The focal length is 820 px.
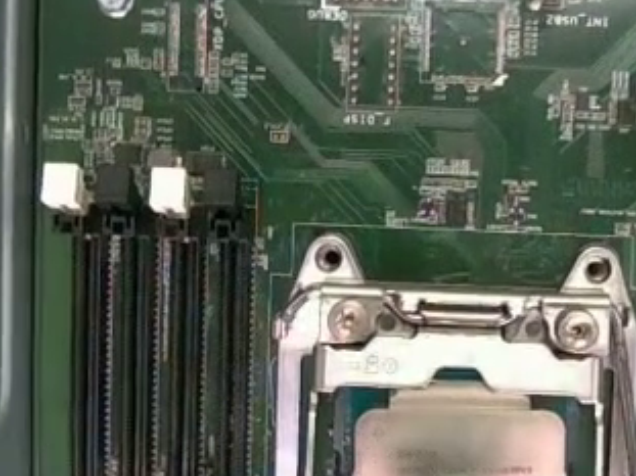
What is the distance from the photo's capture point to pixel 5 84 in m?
0.171

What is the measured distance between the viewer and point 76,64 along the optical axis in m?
0.176

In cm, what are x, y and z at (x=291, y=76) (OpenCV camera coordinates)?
(-0.5, -3.3, 17.1)

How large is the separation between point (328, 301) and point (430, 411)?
0.030m

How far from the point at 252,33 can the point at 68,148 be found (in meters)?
0.045

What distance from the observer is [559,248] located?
0.165 m

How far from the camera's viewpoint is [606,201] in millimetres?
164

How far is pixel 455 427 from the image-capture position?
0.160 meters

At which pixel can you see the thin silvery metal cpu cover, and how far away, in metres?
[328,472], 0.167 metres

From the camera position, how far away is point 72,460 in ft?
0.576

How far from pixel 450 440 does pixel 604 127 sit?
0.235 ft

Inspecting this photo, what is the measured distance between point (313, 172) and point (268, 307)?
3.0 cm

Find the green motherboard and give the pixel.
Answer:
(432,66)

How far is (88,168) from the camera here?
0.578 ft

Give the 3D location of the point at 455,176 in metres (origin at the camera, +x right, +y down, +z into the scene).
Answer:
(0.029, -0.013, 0.167)

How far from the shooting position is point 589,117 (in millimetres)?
164
